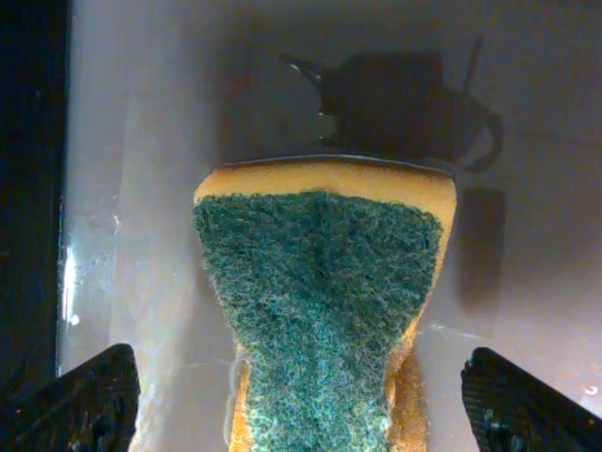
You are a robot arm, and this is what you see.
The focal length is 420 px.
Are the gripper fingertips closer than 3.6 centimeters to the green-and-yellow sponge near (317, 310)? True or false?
True.
